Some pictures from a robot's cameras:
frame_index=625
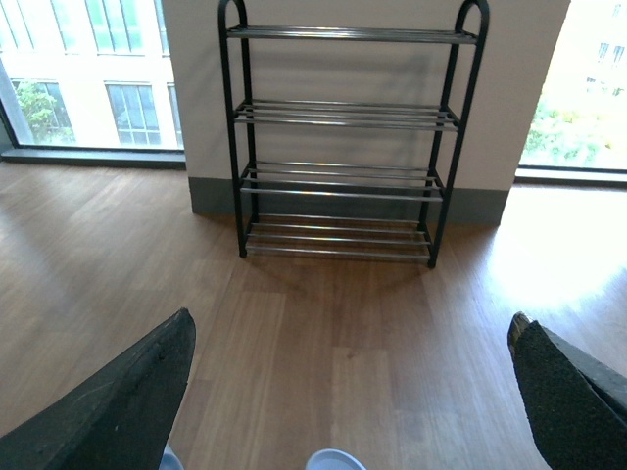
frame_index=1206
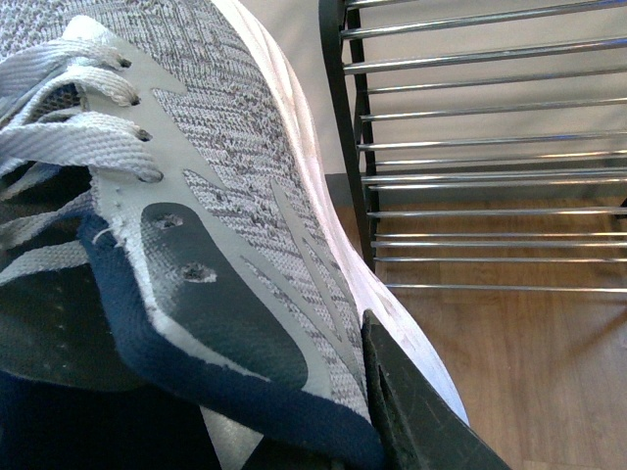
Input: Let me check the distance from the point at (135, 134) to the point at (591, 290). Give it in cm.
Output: Approx. 78.1 centimetres.
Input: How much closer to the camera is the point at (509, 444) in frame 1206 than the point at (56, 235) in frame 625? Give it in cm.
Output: 55.9 centimetres.
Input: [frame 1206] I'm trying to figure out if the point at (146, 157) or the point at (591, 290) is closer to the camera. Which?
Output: The point at (146, 157).
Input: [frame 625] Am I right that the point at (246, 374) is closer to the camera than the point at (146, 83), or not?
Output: Yep.
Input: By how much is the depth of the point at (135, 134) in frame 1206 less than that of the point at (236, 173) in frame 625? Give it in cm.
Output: 85.6 centimetres.
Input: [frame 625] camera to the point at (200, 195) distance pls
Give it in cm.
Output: Approx. 121.3 centimetres.
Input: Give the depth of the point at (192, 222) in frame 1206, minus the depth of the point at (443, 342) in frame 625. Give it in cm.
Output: -70.7 centimetres.
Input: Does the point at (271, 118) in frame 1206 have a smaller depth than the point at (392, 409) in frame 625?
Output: Yep.
